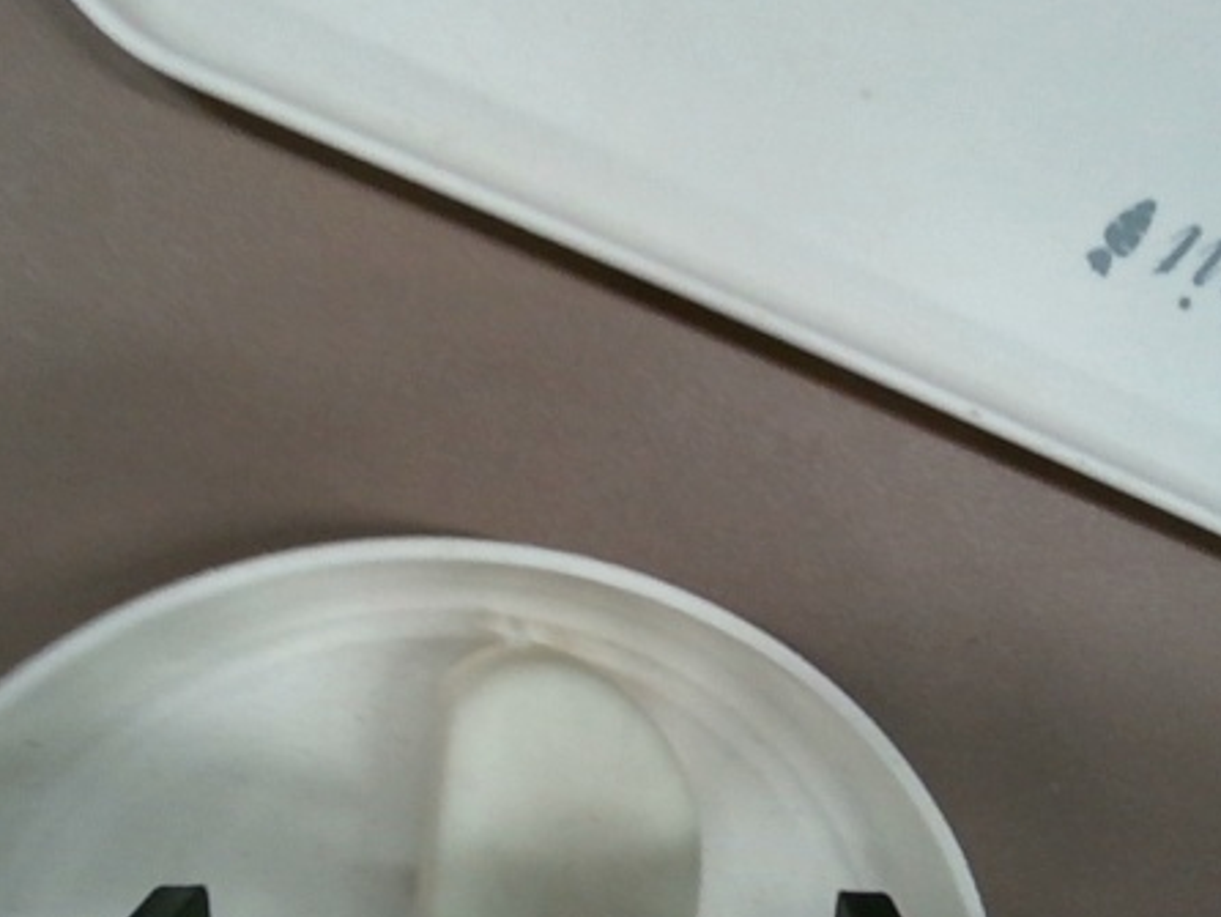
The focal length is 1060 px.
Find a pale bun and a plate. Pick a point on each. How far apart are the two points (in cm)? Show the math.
Pale bun: pixel (540, 830), depth: about 16.8 cm
Plate: pixel (119, 792), depth: about 17.4 cm
Difference in the image plane: about 7.0 cm
Depth difference = 17.4 - 16.8 = 0.6 cm
Straight-line distance = sqrt(difference in the image plane^2 + depth difference^2) = sqrt(7.0^2 + 0.6^2) = 7.0 cm
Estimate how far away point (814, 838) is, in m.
0.185
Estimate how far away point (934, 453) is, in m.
0.194
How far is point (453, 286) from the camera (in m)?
0.179
